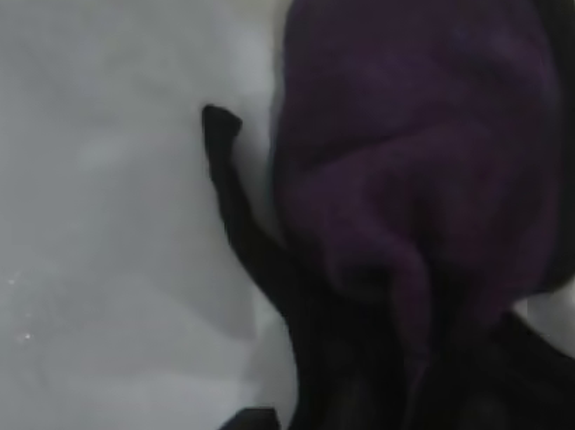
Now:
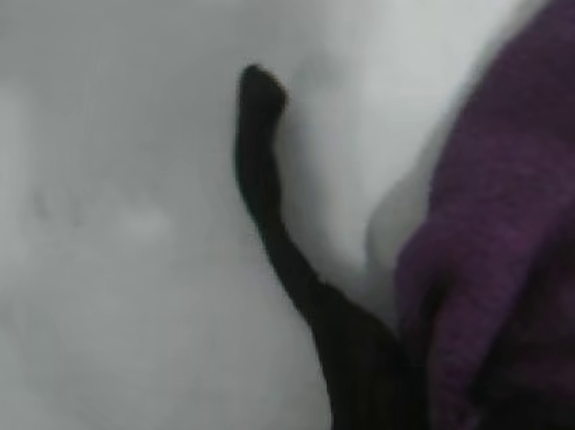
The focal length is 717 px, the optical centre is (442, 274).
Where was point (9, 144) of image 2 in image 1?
out of view
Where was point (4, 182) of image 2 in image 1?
out of view
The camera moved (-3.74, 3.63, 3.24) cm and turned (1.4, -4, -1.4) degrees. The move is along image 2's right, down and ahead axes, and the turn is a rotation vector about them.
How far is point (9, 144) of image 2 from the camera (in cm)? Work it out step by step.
Same point in image 1: out of view, so can't triangulate
Estimated depth ≈ 13.7 cm
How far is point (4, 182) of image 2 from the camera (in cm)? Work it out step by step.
Same point in image 1: out of view, so can't triangulate
Estimated depth ≈ 13.8 cm
